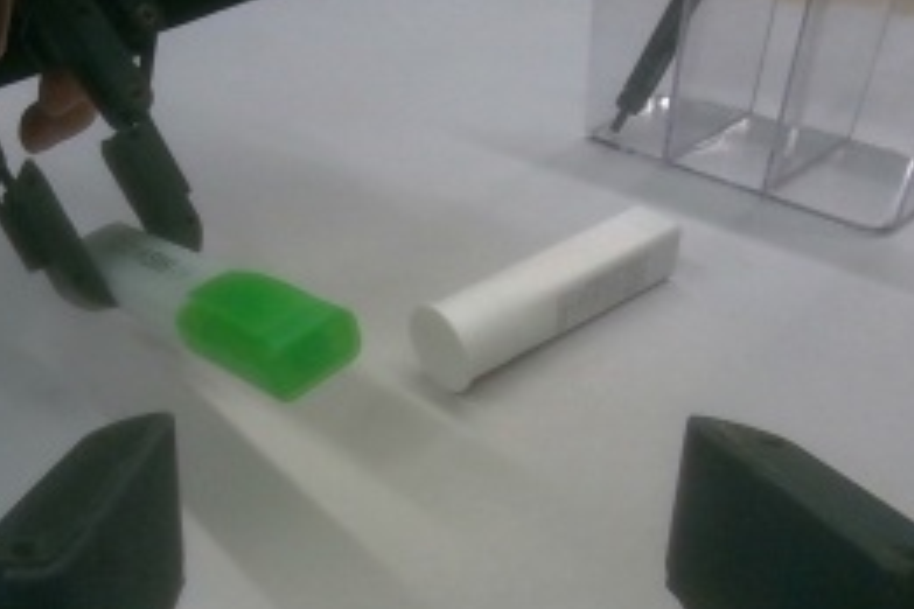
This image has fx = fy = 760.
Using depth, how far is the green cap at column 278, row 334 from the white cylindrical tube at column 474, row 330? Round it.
0.07m

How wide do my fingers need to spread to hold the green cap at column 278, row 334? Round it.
0.02m

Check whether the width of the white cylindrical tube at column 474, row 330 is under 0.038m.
Yes

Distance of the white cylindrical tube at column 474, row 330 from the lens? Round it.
0.21m

